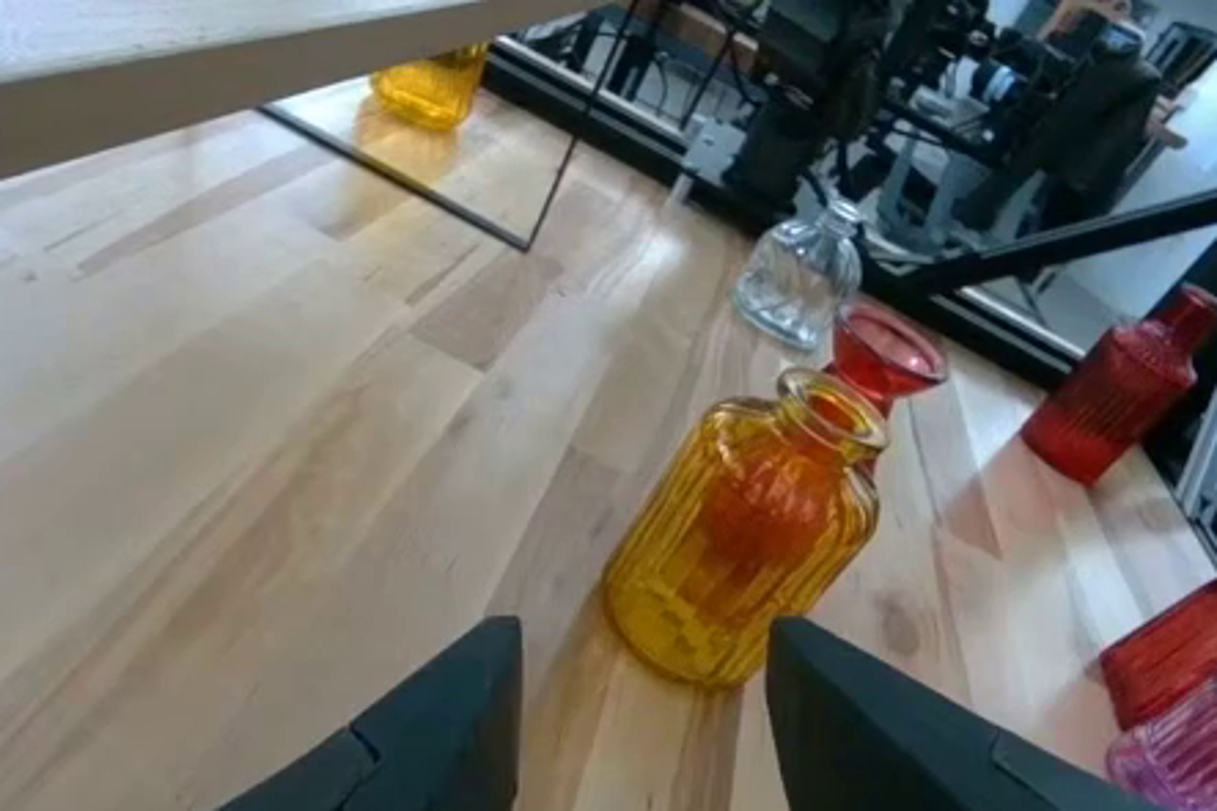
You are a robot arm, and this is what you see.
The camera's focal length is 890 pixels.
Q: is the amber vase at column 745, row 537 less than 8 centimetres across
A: Yes.
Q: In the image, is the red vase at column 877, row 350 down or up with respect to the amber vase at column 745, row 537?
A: Up.
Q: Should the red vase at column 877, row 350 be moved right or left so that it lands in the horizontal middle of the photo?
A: Left.
